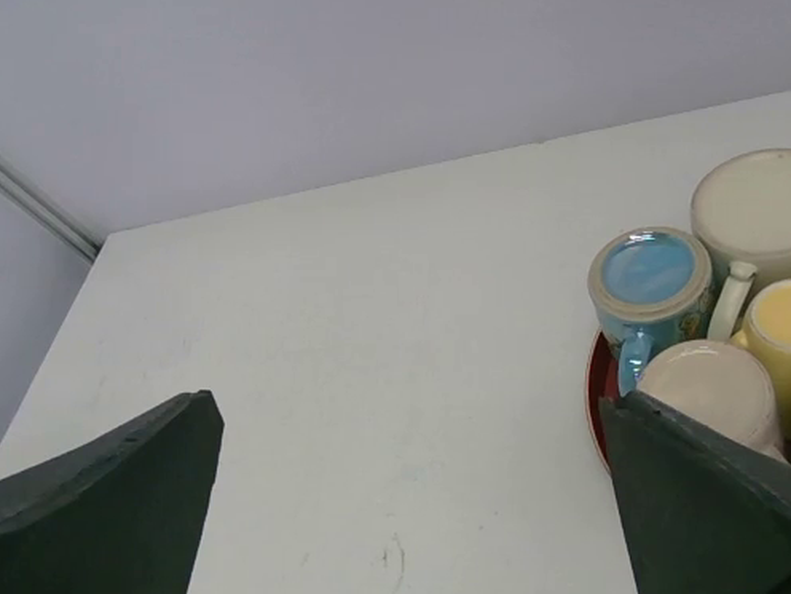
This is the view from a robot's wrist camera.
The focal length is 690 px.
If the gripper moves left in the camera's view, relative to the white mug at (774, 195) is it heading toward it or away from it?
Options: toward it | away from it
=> away from it
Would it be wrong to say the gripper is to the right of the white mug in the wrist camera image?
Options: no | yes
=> yes
